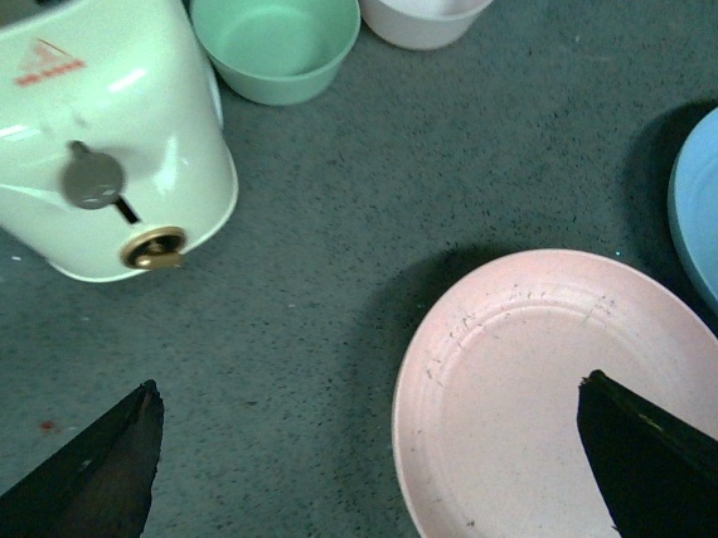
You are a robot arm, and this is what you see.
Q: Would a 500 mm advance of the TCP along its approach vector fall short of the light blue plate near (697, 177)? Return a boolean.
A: false
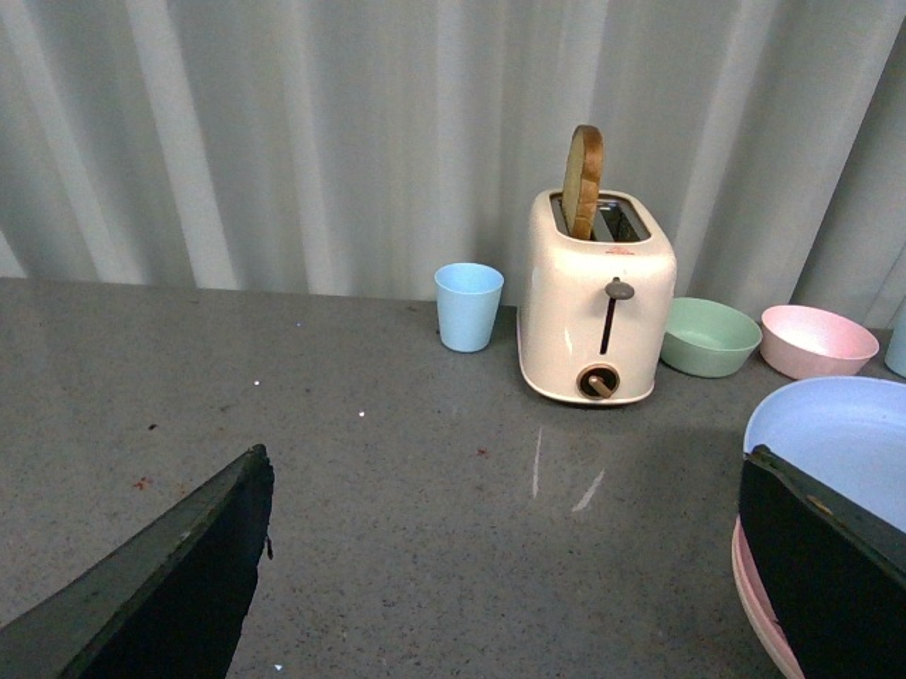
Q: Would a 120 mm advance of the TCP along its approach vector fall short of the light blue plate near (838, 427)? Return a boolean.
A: true
